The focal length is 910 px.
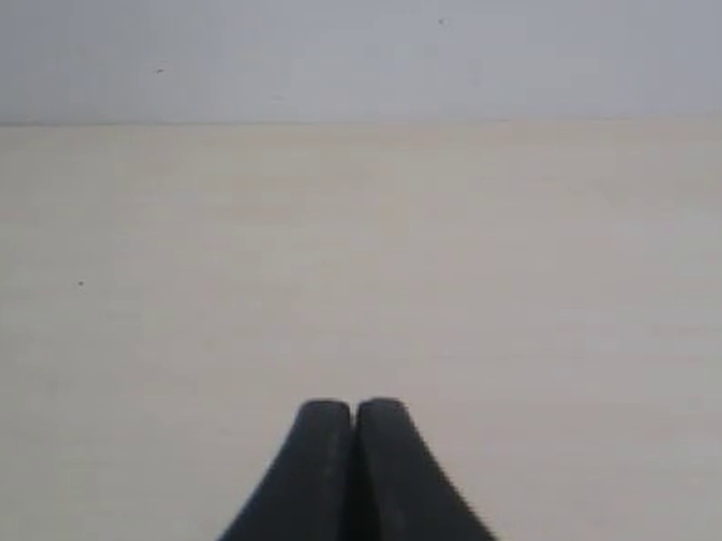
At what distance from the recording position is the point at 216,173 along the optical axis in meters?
0.619

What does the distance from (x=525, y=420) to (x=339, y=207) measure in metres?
0.216

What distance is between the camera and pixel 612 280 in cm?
51.6

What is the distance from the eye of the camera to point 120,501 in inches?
14.68

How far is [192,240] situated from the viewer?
1.784 feet

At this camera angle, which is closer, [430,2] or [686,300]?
[686,300]

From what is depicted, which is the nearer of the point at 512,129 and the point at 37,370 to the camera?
the point at 37,370

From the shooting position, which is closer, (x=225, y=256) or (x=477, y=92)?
(x=225, y=256)

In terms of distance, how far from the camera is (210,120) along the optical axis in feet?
2.258

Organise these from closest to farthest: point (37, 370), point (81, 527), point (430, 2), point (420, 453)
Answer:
point (420, 453) → point (81, 527) → point (37, 370) → point (430, 2)

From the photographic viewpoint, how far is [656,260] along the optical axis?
1.750 feet

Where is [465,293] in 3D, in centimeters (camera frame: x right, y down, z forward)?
(5.7, 1.2, 50.1)

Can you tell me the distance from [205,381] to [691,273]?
11.06 inches

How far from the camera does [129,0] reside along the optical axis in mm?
635

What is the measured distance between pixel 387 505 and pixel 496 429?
330mm

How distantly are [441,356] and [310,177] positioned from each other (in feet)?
0.681

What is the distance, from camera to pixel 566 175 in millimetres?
626

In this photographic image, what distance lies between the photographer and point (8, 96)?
2.210ft

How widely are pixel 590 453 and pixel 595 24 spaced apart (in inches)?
14.59

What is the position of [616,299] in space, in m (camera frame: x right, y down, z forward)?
(0.139, 0.015, 0.500)

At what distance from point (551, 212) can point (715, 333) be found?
14.0 centimetres

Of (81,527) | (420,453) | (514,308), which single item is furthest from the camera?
(514,308)

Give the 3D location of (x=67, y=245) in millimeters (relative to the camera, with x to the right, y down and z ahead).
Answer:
(-174, -15, 535)
